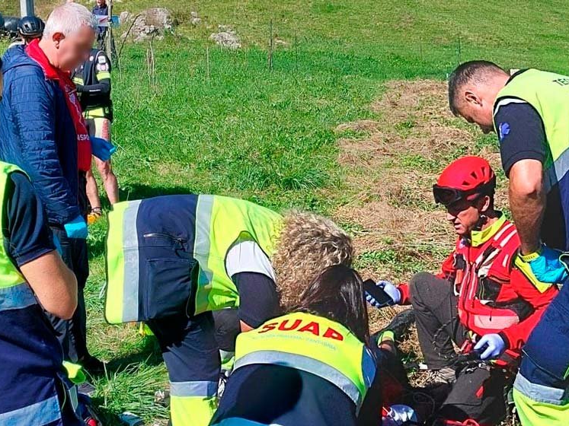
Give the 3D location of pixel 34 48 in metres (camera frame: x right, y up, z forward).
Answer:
(-1.27, 0.84, 3.65)

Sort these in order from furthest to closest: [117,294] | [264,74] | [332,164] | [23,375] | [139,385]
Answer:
[264,74], [332,164], [139,385], [117,294], [23,375]

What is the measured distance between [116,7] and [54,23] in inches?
1199

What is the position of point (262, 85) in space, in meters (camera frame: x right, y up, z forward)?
(-0.44, 2.52, 14.27)

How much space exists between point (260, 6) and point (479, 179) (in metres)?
30.8

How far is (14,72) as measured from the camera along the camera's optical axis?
11.4 feet

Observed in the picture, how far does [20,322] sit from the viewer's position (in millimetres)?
1988

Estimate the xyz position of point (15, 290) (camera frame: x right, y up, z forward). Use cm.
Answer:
(-74, -21, 196)

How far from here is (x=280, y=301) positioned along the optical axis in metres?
2.80

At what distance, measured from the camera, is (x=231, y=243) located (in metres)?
3.00

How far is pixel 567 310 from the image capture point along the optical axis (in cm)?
286

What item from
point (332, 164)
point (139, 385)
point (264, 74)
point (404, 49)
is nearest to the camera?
point (139, 385)

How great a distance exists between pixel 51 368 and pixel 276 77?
1400cm

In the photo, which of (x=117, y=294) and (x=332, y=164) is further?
(x=332, y=164)

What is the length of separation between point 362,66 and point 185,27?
11.0m

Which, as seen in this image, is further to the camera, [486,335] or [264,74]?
[264,74]

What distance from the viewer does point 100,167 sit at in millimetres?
6579

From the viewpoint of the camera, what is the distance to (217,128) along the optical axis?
1013 cm

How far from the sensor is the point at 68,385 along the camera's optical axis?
2.20 meters

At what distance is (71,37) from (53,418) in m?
2.09

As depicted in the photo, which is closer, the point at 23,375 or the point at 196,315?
the point at 23,375

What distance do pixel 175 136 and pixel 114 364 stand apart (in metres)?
5.61

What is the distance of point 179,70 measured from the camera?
17128mm
